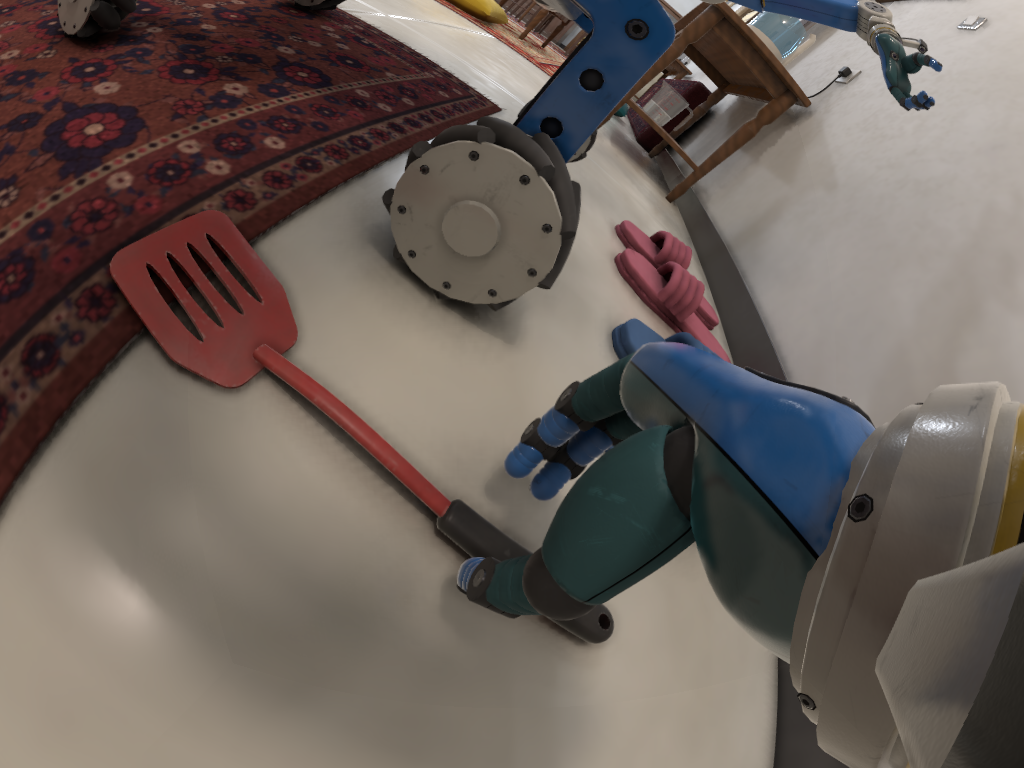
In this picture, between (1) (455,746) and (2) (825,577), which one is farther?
(1) (455,746)

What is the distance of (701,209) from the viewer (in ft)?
3.719

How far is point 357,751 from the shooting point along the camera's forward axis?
0.108m

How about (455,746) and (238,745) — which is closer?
(238,745)

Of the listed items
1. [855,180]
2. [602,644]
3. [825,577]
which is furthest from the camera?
[855,180]

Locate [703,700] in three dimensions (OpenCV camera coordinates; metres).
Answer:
(0.146, 0.241, 0.226)

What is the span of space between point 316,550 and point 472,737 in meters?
0.110

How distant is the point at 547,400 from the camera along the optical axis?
0.287 m

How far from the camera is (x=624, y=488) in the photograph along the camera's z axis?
82mm

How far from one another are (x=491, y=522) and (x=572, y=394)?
0.087m

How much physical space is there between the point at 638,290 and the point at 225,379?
1.552ft

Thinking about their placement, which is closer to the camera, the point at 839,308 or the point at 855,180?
the point at 839,308

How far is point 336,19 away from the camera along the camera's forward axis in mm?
455

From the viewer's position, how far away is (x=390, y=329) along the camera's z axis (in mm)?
231

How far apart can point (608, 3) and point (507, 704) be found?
0.380 m

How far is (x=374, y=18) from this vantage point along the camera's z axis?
1.906 ft

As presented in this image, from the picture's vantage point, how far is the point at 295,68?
1.002ft

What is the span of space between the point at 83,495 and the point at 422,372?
185 mm

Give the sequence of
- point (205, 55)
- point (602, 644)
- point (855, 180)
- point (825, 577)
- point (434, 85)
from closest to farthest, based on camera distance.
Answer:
point (825, 577) → point (602, 644) → point (205, 55) → point (434, 85) → point (855, 180)

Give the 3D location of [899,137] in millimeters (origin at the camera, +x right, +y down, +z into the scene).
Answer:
(846, -538, 495)

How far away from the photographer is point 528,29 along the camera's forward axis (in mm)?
1865

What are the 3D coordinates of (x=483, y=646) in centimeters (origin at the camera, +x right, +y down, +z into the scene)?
(-1.3, 12.3, 16.7)

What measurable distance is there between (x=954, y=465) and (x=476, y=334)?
0.264 m
